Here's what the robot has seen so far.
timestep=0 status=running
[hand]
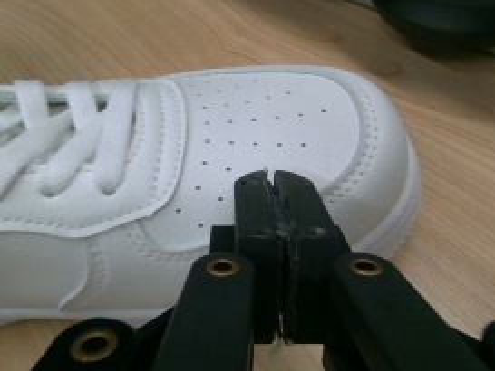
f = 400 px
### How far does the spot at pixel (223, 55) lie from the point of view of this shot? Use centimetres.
23.7 centimetres

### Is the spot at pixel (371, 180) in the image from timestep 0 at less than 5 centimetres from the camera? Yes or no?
no

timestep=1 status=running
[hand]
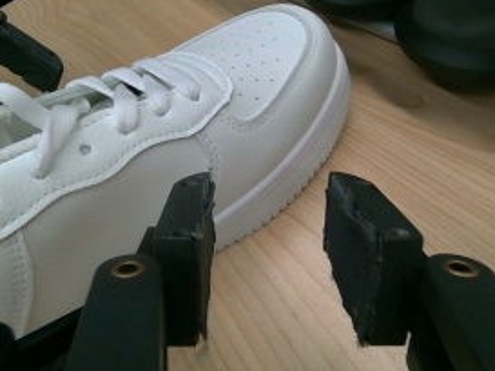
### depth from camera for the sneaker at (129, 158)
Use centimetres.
13.4 centimetres

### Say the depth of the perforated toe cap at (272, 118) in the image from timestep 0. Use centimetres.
13.0 centimetres

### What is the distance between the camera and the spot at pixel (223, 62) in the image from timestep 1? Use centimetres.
17.3 centimetres

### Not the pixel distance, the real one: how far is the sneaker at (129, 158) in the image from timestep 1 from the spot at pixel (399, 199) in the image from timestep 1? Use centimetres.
12.5 centimetres

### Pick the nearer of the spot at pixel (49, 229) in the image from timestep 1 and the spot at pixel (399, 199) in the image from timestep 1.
the spot at pixel (49, 229) in the image from timestep 1

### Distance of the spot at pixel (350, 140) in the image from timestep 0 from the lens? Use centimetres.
12.1 centimetres

